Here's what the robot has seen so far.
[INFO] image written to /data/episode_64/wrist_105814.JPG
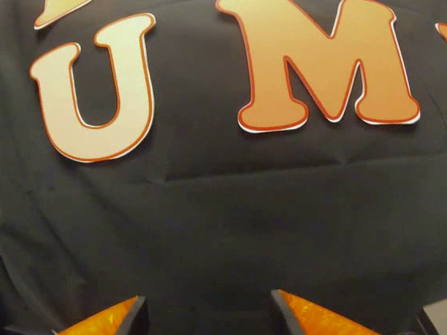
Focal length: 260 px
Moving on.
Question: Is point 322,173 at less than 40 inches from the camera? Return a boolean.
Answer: True

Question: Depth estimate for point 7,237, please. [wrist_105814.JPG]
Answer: Point 7,237 sits about 19.2 inches away.

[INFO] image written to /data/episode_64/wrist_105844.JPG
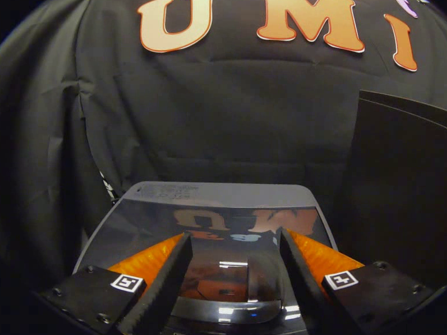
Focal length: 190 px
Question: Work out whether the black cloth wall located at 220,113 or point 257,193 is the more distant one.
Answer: My answer is the black cloth wall located at 220,113.

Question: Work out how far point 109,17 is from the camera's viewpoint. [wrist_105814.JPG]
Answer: Maybe 16.8 inches.

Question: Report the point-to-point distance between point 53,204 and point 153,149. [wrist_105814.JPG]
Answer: ~12.9 inches

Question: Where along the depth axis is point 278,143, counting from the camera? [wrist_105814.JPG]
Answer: It's 17.7 inches away.

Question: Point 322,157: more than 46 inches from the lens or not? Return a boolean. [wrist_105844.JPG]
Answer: False

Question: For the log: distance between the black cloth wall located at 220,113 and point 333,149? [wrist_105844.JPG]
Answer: 16.6 inches or so.

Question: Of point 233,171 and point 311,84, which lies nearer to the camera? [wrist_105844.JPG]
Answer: Point 311,84 sits closer.

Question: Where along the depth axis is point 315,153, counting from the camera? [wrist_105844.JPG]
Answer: Somewhere near 24.0 inches.

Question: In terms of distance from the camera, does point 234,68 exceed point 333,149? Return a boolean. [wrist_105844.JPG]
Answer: False

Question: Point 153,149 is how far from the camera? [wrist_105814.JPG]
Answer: 18.6 inches from the camera.

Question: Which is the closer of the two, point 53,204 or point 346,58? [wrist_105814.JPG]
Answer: Closer: point 346,58

